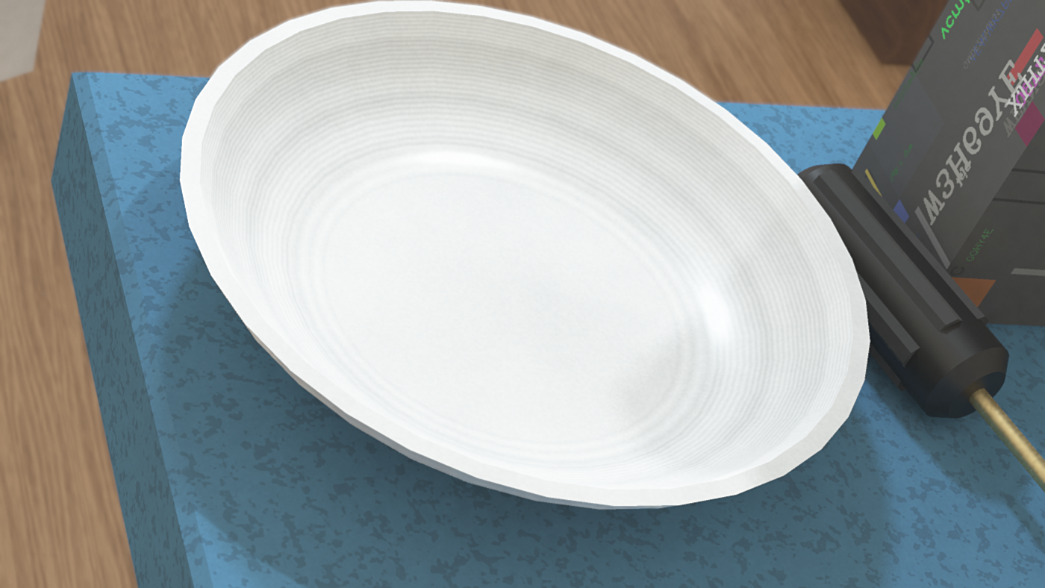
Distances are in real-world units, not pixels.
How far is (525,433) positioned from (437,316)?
0.027 metres

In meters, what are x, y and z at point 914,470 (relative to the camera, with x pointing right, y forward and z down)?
(0.068, 0.314, 0.030)

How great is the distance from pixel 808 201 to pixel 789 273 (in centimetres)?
1.4

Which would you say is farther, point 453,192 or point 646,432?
point 453,192

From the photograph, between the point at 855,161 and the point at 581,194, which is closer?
the point at 581,194

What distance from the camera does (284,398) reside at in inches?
11.00

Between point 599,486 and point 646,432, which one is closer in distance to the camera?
point 599,486

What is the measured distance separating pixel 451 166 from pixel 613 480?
0.251 ft

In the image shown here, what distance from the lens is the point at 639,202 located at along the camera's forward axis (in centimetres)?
33.1

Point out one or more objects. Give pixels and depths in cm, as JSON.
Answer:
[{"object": "screwdriver", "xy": [919, 312], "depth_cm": 31.9}]

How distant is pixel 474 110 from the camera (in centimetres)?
33.1

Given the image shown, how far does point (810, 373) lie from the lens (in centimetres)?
29.8

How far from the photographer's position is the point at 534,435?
0.285 m

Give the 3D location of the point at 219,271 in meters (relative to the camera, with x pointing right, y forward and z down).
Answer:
(-0.044, 0.262, -0.003)

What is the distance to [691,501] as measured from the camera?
0.851ft

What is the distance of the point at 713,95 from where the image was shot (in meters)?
1.626

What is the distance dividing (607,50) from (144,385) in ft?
0.366

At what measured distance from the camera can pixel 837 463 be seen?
1.013 ft
